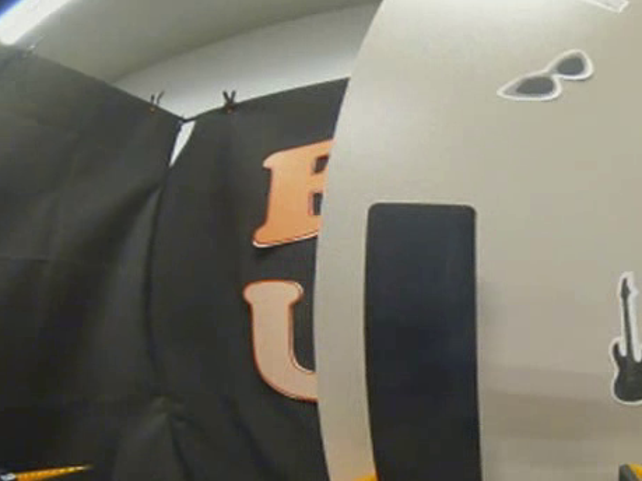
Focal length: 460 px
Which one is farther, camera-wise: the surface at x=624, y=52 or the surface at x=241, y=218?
The surface at x=241, y=218
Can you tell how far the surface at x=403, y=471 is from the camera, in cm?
11.8 cm
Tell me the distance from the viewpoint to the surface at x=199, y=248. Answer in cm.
113.2 cm
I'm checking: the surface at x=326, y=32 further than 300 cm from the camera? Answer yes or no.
No
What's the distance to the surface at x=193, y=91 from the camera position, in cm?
180.0 cm
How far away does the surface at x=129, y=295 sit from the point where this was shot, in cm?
108.2 cm
